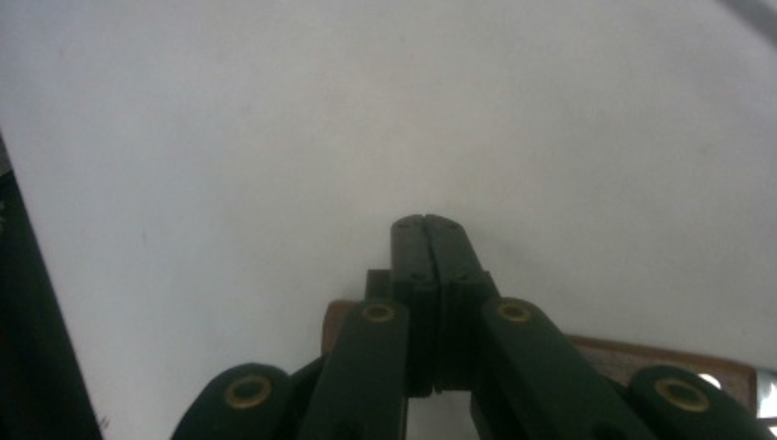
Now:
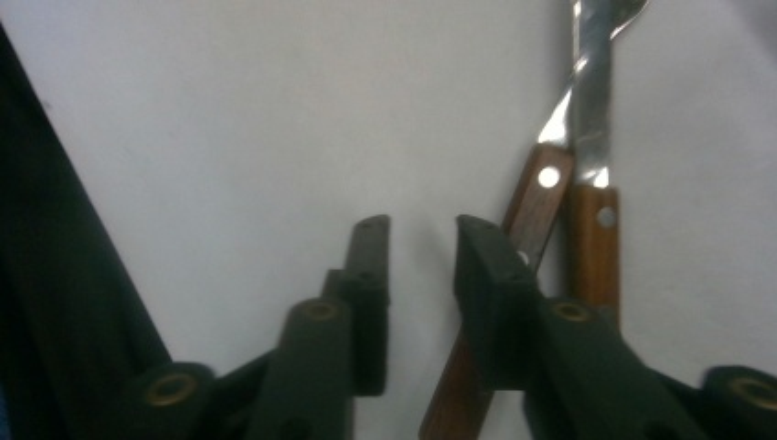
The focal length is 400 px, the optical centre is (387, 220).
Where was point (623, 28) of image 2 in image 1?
out of view
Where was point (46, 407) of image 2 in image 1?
out of view
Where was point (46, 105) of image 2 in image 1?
[98, 416]
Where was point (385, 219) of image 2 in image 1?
moved
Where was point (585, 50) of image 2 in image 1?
out of view
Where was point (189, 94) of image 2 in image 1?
hidden
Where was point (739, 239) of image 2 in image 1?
out of view
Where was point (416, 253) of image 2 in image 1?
out of view
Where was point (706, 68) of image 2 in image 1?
out of view
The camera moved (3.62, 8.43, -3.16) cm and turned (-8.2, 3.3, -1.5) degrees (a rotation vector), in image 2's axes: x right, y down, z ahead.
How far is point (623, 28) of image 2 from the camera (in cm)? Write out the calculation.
Match in image 1: out of view, so can't triangulate
Depth by eye ≈ 12.9 cm
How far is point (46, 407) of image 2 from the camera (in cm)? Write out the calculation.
Match in image 1: out of view, so can't triangulate
Depth by eye ≈ 19.3 cm
